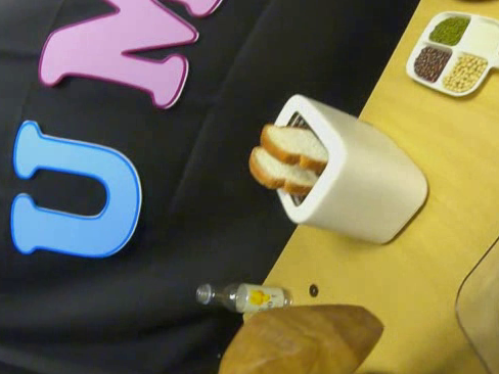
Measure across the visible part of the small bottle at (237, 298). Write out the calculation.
True size ≈ 18.7 cm
Opposite edges: (196, 298), (290, 298)
Size in the image = 290 − 196 = 94 px
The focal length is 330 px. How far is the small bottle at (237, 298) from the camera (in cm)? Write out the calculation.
Depth = focal length × true size ÷ size in the image = 330 × 18.7 ÷ 94 = 65.6 cm
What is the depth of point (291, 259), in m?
0.722
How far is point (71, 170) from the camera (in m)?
0.611
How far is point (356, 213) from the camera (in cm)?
38.7
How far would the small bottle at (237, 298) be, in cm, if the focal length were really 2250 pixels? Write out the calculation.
Depth = focal length × true size ÷ size in the image = 2250 × 18.7 ÷ 94 = 447.6 cm
